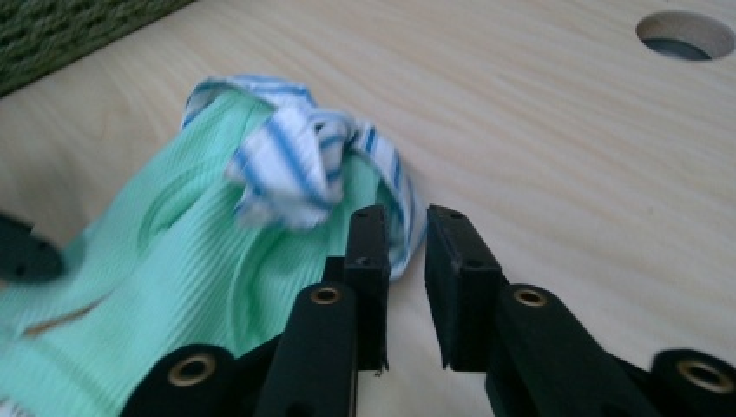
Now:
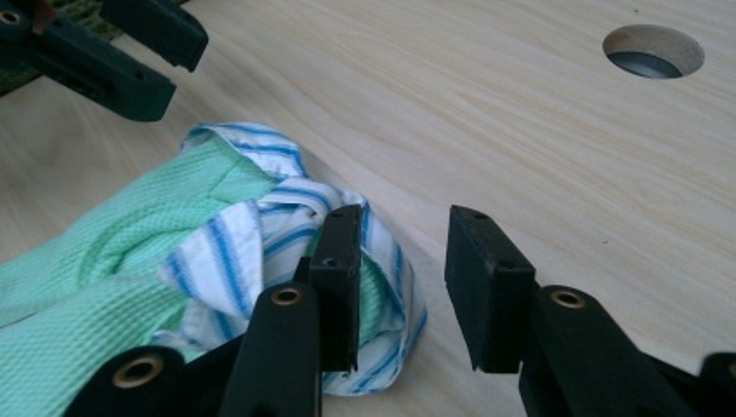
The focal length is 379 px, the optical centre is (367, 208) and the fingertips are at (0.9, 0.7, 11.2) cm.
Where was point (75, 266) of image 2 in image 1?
[132, 242]
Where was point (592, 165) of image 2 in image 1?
[633, 141]
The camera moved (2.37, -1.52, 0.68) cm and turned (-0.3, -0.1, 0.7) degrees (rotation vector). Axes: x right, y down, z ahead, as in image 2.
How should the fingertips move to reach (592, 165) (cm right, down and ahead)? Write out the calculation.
Match in image 1: (633, 141)
Lens distortion: small
With the camera's turn undone = (633, 141) rotated by (0.3, 0.1, -0.7) degrees = (633, 136)
Shift in x = 633 - 592 = 41 px
Pixels from centre = 633 - 367 = 266 px
Depth = (focal length × move right - pixels from centre × move ahead) / shift = (379 × 2.37 - 266 × 0.68) / 41 = (898.23 - 180.88) / 41 = 717.35 / 41 = 17.5 cm
Right of the camera = (x - centre x) × depth / focal length = (592 - 367) × 17.5 / 379 = 10.4 cm
Down from the camera = (y - centre y) × depth / focal length = (165 - 208) × 17.5 / 379 = -2.0 cm
From the fingertips = (right, down, depth) - fingertips = (10.4, -2.0, 17.5) - (0.9, 0.7, 11.2) = (9.5, -2.7, 6.3) cm
If I closed now, would that point be between the fingertips? no
